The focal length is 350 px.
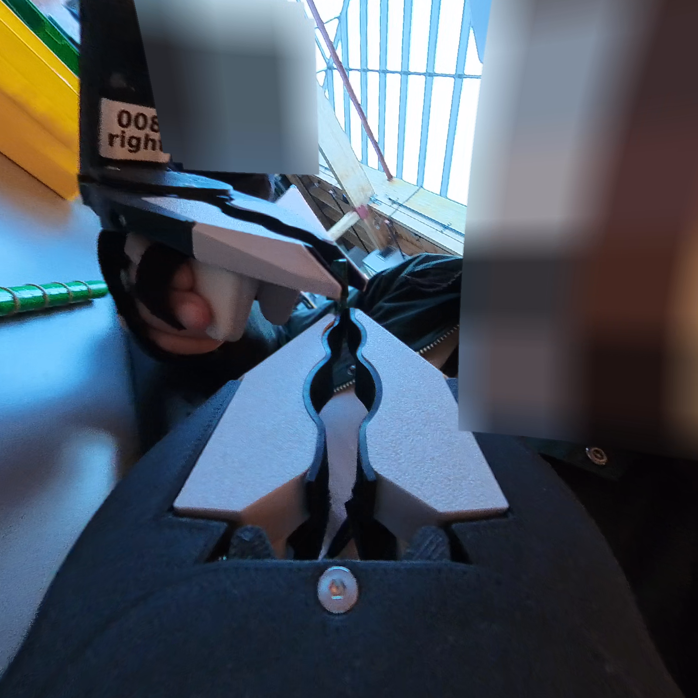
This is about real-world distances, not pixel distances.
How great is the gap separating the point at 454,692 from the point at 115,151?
25.3 cm

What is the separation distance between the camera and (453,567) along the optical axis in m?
0.053

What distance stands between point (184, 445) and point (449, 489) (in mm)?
57

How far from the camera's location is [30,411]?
177mm

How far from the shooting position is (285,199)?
3940mm

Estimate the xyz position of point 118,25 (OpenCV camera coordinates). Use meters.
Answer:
(-0.105, -0.147, 0.158)

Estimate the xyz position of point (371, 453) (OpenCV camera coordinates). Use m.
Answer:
(0.005, 0.022, 0.075)

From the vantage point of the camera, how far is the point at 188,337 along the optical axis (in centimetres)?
21.1

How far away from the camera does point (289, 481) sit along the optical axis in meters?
0.069

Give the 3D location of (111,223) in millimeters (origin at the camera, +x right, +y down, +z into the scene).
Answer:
(-104, -55, 152)

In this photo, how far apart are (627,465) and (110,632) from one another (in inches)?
10.75

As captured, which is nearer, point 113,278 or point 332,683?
point 332,683

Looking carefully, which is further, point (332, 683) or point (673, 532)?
point (673, 532)

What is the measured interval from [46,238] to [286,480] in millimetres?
386

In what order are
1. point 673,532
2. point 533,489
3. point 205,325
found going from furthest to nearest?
point 673,532, point 205,325, point 533,489

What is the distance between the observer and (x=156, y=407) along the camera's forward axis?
23.3 centimetres

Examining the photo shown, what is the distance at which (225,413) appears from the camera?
85 millimetres

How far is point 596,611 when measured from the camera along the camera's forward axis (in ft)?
0.169

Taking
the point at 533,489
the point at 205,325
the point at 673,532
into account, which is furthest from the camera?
the point at 673,532

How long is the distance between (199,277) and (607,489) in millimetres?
270

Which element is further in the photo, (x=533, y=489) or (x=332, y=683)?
(x=533, y=489)

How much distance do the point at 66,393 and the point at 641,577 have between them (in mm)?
349

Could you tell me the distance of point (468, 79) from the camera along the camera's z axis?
4.458 metres
